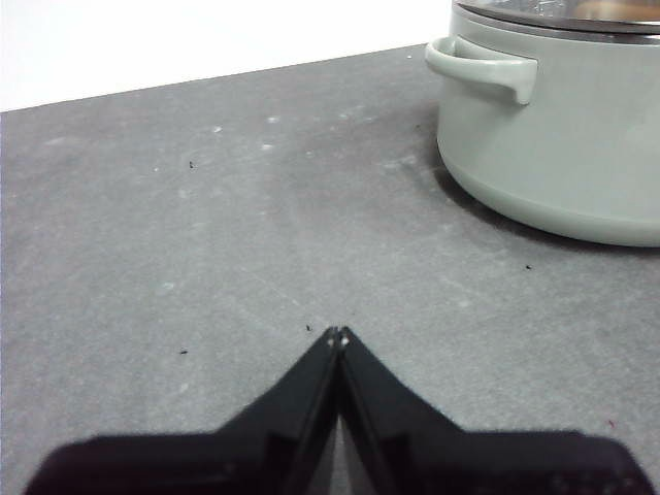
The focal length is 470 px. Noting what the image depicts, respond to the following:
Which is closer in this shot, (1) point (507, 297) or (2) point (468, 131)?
(1) point (507, 297)

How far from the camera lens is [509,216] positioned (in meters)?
0.33

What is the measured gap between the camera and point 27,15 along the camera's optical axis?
1.941 feet

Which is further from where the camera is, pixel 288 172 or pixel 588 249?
pixel 288 172

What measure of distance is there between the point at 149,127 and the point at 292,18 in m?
0.29

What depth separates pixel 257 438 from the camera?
0.06 m

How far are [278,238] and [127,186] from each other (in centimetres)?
18.1

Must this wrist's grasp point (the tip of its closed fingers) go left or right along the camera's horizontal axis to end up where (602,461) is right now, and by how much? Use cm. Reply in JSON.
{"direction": "right", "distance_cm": 3.0}

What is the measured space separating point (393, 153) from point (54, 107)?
48.9cm

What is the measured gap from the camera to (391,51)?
2.404ft

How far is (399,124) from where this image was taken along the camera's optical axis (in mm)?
507

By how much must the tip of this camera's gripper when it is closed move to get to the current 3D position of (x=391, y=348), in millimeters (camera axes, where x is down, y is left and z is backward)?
(29, -30, -129)

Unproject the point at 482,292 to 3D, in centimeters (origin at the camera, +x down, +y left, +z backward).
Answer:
(2.8, -9.0, -29.1)

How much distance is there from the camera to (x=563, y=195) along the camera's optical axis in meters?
0.29

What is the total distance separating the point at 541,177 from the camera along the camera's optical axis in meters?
0.29

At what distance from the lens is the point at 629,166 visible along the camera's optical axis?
0.847 feet

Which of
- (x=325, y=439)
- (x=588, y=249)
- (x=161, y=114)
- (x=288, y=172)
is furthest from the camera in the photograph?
(x=161, y=114)

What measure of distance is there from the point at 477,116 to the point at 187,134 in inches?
13.65

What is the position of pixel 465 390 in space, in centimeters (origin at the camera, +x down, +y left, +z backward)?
(7.2, -6.4, -23.7)

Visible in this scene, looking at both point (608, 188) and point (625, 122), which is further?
point (608, 188)

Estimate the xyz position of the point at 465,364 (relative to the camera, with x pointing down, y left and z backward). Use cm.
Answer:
(6.2, -6.8, -24.9)

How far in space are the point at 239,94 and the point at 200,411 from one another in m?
0.49

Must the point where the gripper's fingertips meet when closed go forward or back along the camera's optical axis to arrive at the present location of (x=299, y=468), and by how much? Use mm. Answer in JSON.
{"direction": "back", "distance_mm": 56}

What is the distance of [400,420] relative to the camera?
3.23 inches

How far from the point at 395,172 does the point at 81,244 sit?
0.868 feet

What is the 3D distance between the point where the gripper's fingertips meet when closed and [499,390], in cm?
13.8

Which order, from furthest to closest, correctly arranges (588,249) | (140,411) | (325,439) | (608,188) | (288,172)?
(288,172) > (588,249) > (608,188) > (140,411) > (325,439)
